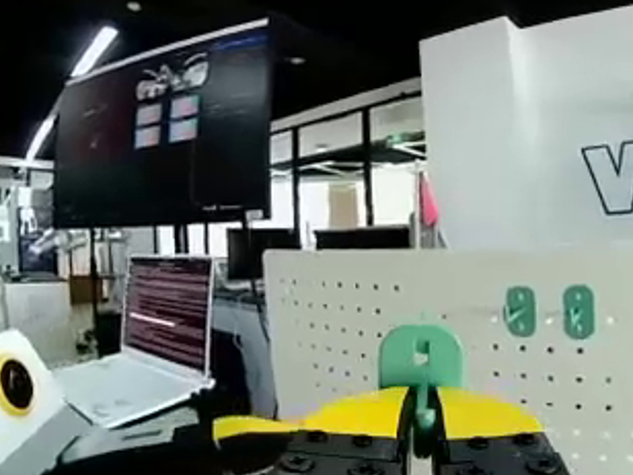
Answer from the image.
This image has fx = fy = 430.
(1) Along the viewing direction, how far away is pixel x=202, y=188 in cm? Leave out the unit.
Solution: 74.4
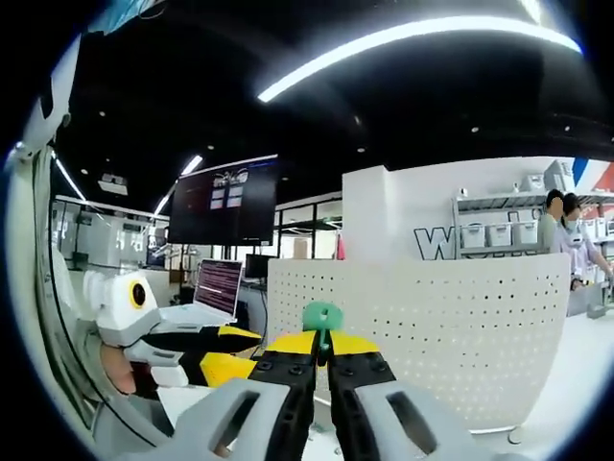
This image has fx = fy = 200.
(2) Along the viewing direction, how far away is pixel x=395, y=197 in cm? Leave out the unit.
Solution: 286.1
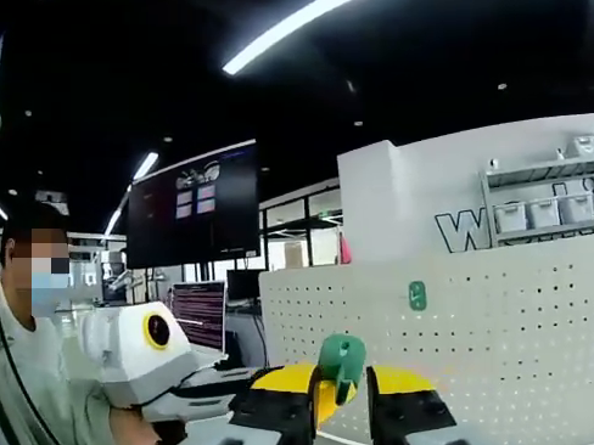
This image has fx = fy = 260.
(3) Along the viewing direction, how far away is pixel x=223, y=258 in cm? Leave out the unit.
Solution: 72.4
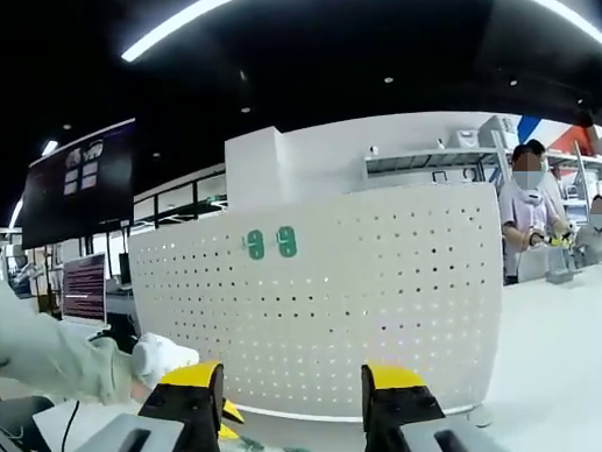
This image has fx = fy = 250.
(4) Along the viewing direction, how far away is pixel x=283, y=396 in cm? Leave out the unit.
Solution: 34.9
